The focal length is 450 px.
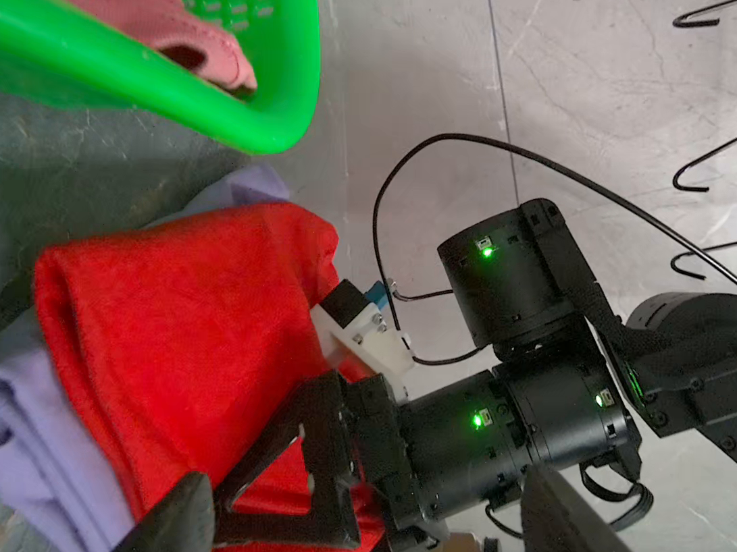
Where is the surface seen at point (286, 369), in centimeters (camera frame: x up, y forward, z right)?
(-4.2, 23.0, -4.1)

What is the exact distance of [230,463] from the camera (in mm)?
203

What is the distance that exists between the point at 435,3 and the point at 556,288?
0.199 m

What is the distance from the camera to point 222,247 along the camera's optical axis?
209 mm

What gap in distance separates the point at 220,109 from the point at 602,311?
0.602ft

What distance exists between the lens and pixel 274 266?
0.236m

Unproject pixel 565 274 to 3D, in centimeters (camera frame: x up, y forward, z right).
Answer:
(0.1, 21.8, 9.5)

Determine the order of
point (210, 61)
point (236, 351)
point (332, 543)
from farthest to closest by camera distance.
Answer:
point (236, 351)
point (332, 543)
point (210, 61)

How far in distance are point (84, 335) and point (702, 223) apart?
0.397 m

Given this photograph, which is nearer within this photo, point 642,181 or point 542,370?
point 542,370

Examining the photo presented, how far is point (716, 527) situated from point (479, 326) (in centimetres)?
47.8

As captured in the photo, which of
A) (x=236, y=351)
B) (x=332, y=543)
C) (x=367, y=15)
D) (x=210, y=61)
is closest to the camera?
(x=210, y=61)

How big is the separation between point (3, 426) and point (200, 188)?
0.149 meters

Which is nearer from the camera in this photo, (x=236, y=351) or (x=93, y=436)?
(x=93, y=436)

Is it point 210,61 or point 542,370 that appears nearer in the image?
point 210,61

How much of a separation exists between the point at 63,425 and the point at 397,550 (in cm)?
15.4

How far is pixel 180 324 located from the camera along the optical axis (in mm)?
185

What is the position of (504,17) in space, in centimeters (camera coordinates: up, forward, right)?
(16.3, 29.3, 9.2)

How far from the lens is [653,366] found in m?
0.192

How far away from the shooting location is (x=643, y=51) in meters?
0.288

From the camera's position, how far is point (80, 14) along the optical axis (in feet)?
0.283

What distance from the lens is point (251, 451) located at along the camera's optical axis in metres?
0.206

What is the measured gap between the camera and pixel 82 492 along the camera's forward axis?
0.514 feet
